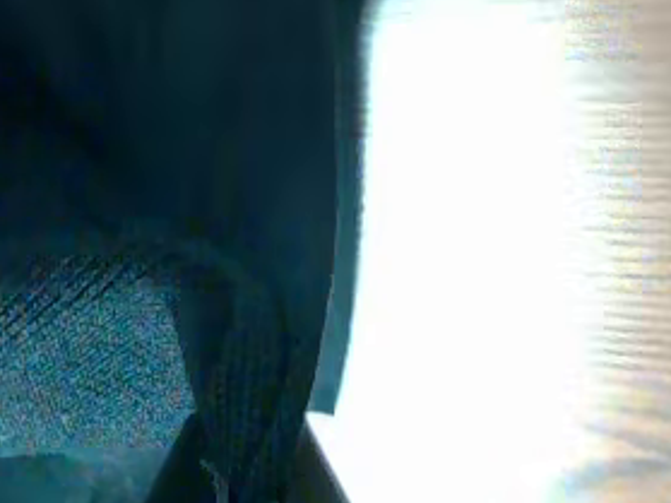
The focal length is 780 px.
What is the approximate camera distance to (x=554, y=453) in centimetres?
29.4

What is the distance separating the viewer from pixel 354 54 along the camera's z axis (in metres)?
0.22

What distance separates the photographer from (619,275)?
248 millimetres

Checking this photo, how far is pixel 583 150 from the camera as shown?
0.23 meters

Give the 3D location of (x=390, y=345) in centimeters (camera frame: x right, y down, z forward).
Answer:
(1.8, 3.2, 27.7)

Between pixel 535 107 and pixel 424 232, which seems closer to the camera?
pixel 535 107

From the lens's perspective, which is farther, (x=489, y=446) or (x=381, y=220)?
(x=489, y=446)

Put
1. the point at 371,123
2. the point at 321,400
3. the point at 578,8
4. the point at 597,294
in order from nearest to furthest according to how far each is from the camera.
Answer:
the point at 578,8
the point at 371,123
the point at 597,294
the point at 321,400

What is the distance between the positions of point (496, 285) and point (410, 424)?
71 millimetres

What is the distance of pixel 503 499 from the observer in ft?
1.02

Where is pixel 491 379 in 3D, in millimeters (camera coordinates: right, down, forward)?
(52, 43, 279)

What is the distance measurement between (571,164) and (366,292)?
0.08 metres

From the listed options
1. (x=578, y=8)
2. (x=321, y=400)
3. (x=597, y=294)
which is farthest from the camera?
(x=321, y=400)

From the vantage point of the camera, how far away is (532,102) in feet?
0.72

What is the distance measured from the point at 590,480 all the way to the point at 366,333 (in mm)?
99

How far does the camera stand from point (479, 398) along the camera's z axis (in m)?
0.28

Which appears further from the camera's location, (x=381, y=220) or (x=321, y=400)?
(x=321, y=400)

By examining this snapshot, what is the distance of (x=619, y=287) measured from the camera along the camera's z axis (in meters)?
0.25

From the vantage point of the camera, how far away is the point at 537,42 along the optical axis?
210 millimetres

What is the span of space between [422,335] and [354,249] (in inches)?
1.59

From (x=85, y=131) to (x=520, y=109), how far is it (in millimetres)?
126

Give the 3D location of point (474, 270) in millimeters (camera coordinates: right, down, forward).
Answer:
(43, 5, 254)

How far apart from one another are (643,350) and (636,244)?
4.1 centimetres
